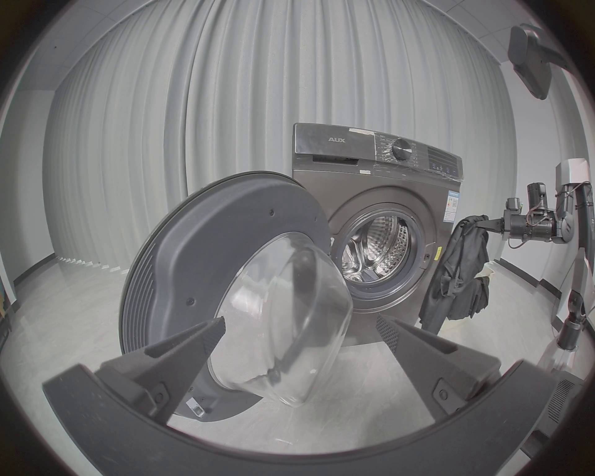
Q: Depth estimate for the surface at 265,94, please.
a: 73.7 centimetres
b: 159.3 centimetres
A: a
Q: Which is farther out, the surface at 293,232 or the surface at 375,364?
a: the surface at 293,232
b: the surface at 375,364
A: b
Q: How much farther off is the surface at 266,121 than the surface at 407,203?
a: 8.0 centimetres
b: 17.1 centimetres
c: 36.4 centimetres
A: c
